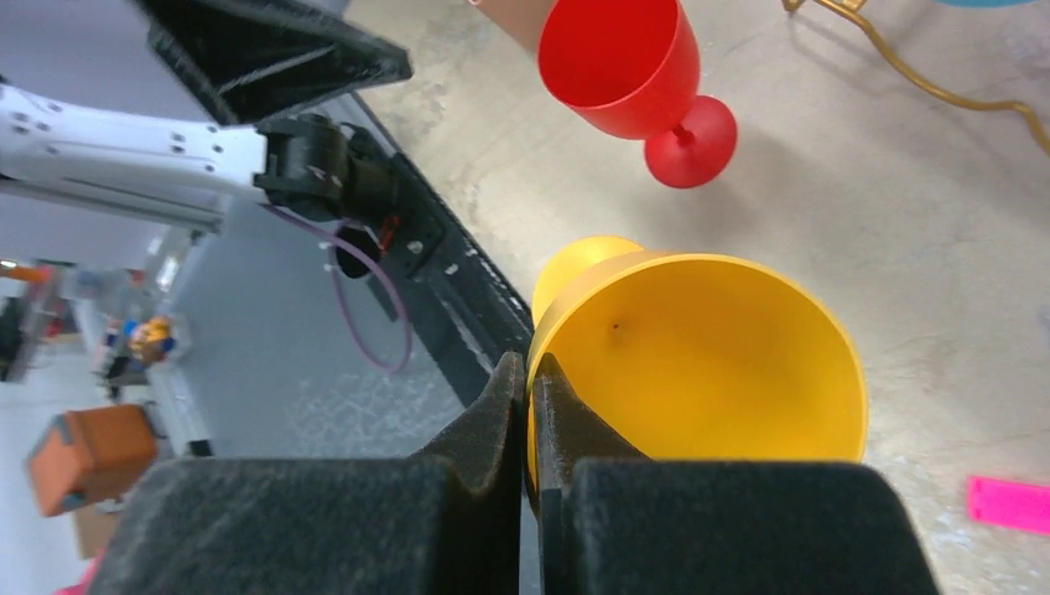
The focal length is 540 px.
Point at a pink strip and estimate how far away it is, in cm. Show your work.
Location: (1004, 502)
Opposite edges: (1006, 526), (1012, 483)
Span in pixels = √((1012 - 1006)² + (526 - 483)²) = 43 px
Physical span ≈ 2.5 cm
Depth = focal length · physical span / span in pixels = 540 · 2.5 / 43 = 31.4 cm
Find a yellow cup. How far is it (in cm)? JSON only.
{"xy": [705, 353], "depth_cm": 16.1}
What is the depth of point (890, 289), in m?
0.346
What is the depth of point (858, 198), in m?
0.360
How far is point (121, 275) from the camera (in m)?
1.036
